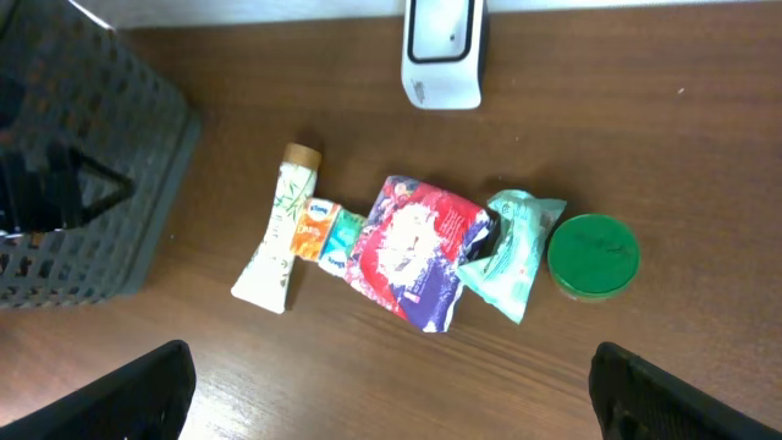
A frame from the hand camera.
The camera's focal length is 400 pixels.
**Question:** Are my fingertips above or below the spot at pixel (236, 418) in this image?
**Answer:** above

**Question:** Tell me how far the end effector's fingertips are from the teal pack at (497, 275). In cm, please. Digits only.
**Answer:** 30.2

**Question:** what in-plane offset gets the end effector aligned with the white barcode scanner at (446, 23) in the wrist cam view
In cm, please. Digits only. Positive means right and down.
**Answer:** (6.3, -8.6)

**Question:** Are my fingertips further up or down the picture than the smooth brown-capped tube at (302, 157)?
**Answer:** down

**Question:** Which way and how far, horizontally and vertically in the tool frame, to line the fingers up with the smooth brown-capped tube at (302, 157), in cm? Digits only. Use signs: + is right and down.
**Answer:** (-11.1, 6.7)

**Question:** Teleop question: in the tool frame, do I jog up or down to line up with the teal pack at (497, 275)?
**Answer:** down

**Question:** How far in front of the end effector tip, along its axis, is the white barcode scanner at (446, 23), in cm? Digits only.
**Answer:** 41.8

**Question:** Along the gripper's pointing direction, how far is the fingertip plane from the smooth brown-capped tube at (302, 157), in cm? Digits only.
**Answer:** 41.8

